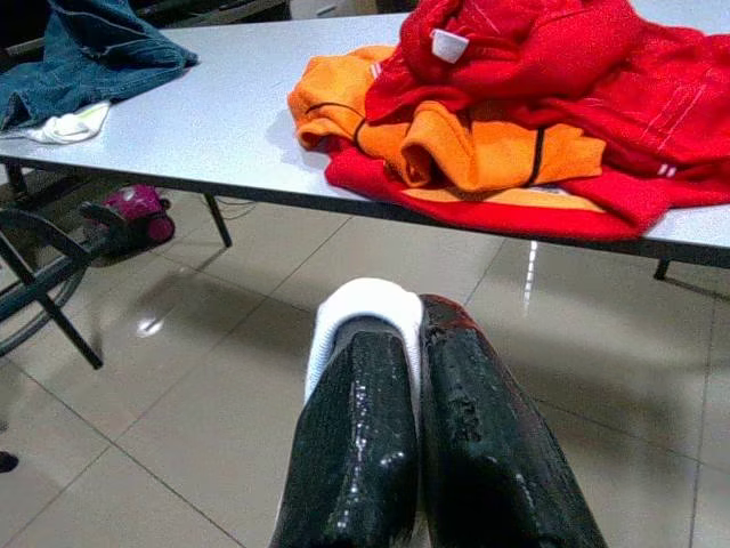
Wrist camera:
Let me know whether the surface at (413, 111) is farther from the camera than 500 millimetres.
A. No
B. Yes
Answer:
A
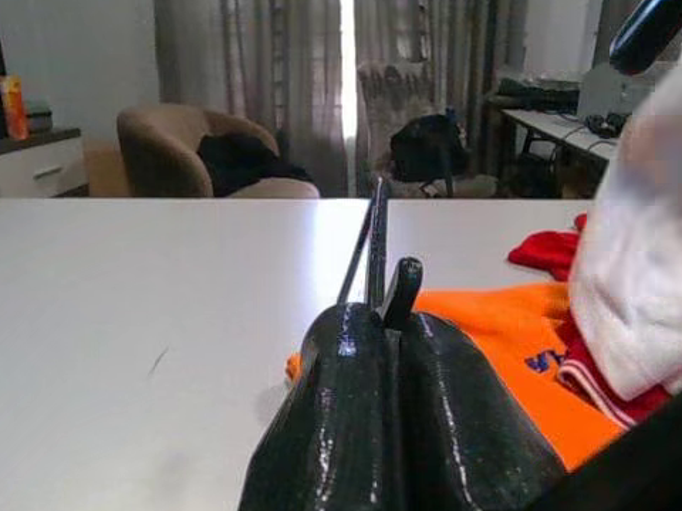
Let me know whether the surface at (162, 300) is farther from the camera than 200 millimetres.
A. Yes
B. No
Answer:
A
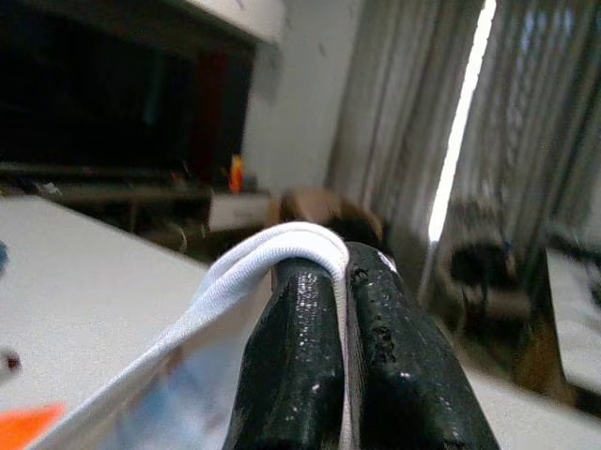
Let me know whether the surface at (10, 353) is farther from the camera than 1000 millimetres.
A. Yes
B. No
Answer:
B
